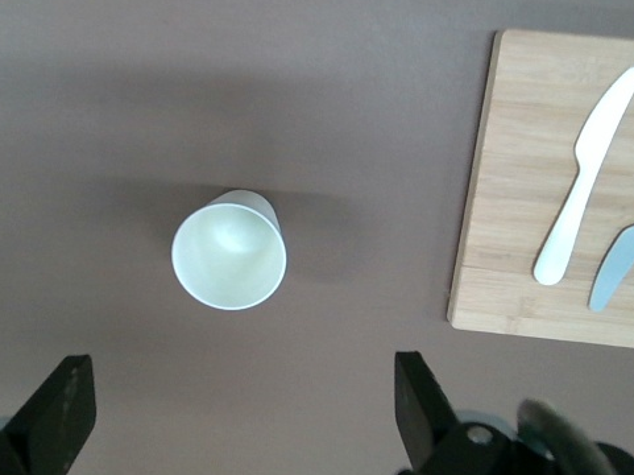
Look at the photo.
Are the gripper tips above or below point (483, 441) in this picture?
Above.

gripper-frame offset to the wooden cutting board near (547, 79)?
210 mm to the right; 104 mm up; 217 mm forward.

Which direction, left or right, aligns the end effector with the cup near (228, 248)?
Left.

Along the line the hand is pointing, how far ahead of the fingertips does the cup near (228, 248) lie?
About 254 mm.

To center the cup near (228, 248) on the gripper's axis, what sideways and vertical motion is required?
27 mm to the left; 30 mm down.

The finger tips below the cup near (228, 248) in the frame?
Yes.

